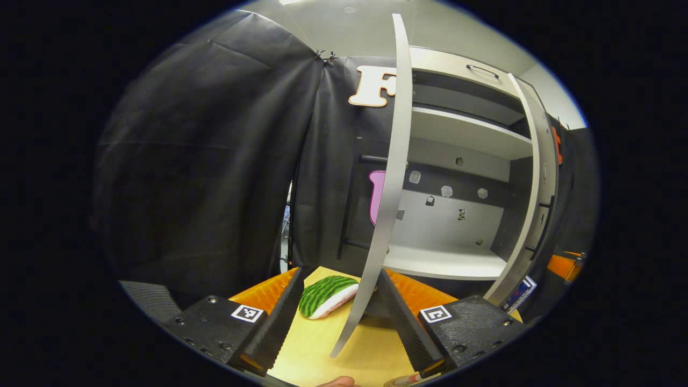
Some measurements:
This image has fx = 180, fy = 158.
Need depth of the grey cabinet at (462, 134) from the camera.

Somewhere near 16.3 inches.

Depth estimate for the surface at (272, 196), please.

About 25.2 inches.

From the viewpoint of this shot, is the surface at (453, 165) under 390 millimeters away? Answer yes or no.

No.

